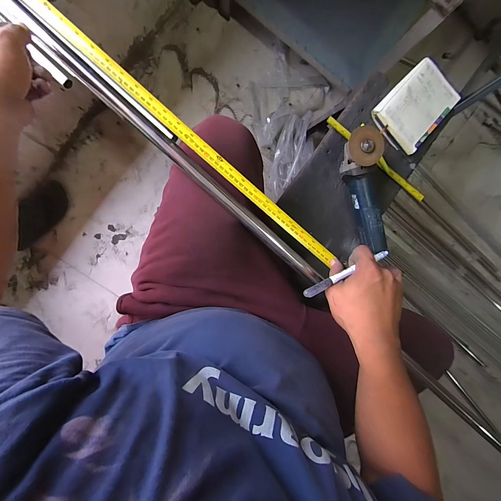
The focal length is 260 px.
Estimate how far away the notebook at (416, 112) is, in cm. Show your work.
Edge pixels: (446, 78), (386, 139)
True size parallel to the image plane ~ 22.3 cm
Size in pixels = sqrt((446 - 386)**2 + (139 - 78)**2) = 86 px
Depth = focal length * true size / size in pixels = 260 * 22.3 / 86 = 67.4 cm
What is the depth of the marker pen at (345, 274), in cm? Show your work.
Edge pixels: (304, 296), (388, 251)
True size parallel to the image plane ~ 14.1 cm
Size in pixels = sqrt((388 - 304)**2 + (296 - 251)**2) = 95 px
Depth = focal length * true size / size in pixels = 260 * 14.1 / 95 = 38.6 cm
